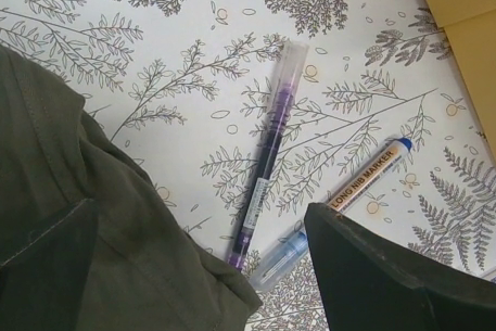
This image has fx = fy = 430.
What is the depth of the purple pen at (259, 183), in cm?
25.2
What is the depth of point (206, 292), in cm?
21.1
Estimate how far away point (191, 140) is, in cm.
24.6
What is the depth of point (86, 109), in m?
0.23
